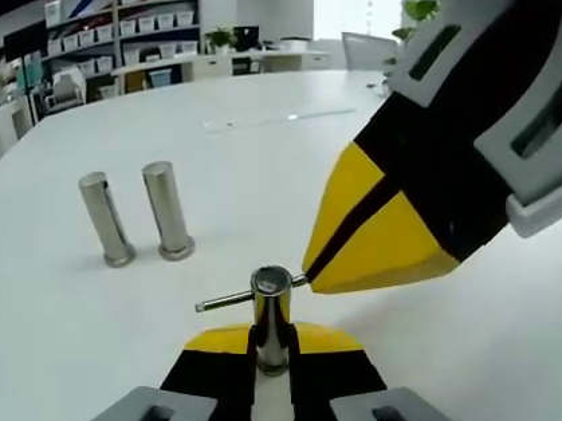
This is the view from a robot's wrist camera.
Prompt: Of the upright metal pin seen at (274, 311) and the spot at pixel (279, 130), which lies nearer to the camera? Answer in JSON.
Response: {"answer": "upright metal pin seen at (274, 311)"}

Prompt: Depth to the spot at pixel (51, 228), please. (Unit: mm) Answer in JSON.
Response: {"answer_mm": 205}

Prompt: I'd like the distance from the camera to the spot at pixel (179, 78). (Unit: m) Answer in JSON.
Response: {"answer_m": 4.080}

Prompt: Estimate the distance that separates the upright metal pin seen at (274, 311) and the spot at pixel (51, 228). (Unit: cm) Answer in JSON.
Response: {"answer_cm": 24.1}

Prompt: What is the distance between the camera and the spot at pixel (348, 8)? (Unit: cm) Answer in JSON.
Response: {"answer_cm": 303.5}

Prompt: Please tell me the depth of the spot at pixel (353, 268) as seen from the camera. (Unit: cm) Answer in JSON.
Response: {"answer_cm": 8.0}

